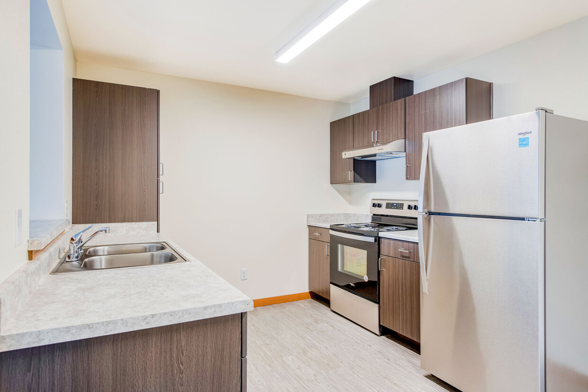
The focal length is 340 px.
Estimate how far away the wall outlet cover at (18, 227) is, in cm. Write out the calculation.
Opposite edges: (19, 208), (18, 245)
True size ≈ 12.0 cm
Size in the image = √((19 - 18)² + (245 - 208)²) = 37 px
Distance = focal length · true size / size in the image = 340 · 12.0 / 37 = 110.3 cm
